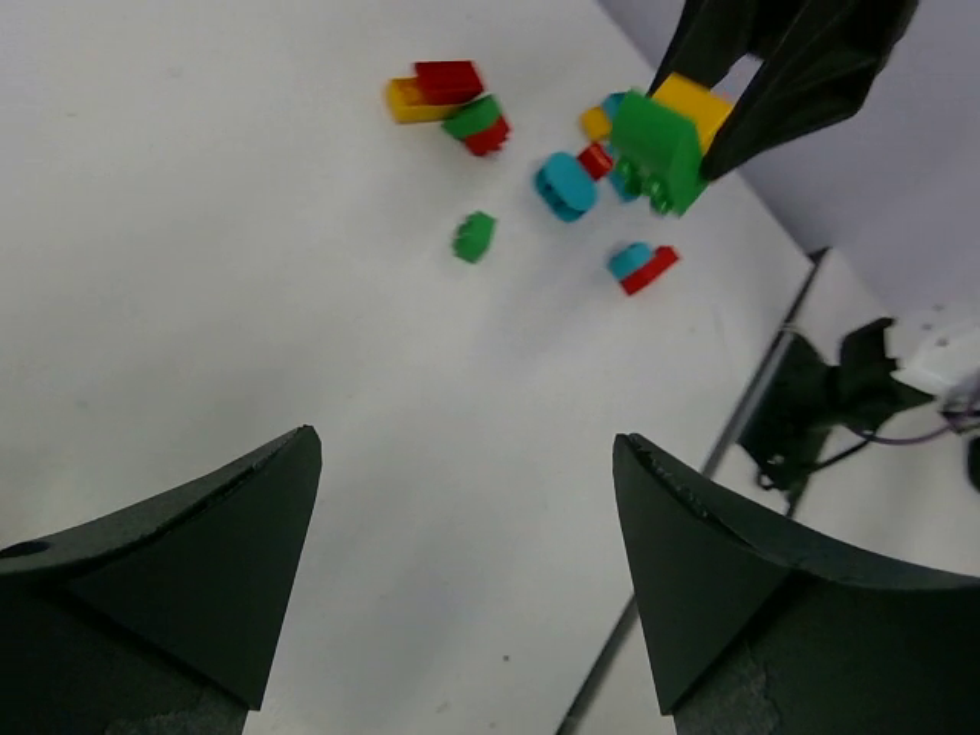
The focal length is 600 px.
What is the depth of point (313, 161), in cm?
48.4
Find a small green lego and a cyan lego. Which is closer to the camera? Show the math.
Small green lego: at (473, 236), depth ≈ 50.0 cm
Cyan lego: at (564, 187), depth ≈ 56.5 cm
Depths: 50.0 < 56.5
Closer to the camera: small green lego
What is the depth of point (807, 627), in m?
0.061
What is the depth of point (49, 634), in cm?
6.1
